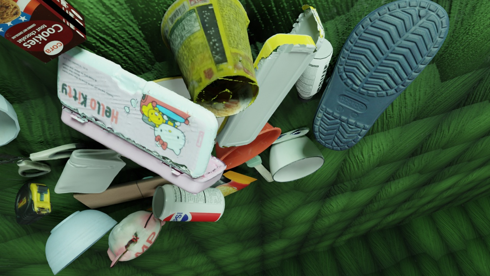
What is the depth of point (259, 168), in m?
0.825
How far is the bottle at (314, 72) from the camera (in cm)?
51.3
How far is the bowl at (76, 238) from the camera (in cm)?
73.3
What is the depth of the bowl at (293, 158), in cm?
73.9
